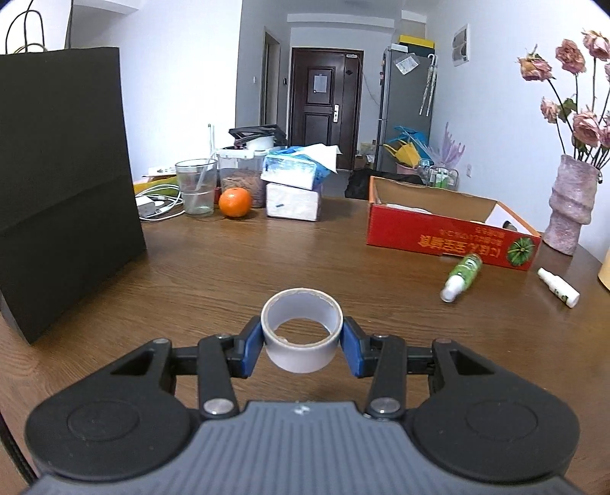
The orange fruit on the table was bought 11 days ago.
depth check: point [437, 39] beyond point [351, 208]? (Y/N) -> Y.
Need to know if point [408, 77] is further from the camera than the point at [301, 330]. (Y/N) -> Y.
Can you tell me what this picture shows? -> A black gripper holds a white ring over a brown table with a red box, small bottles, an orange fruit, a black bag and a vase of flowers, with a dark door in the background.
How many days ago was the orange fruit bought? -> 11 days ago
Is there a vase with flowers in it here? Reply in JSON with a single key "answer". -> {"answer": "yes"}
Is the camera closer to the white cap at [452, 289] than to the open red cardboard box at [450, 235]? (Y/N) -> Y.
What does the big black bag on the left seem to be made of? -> Thick paper
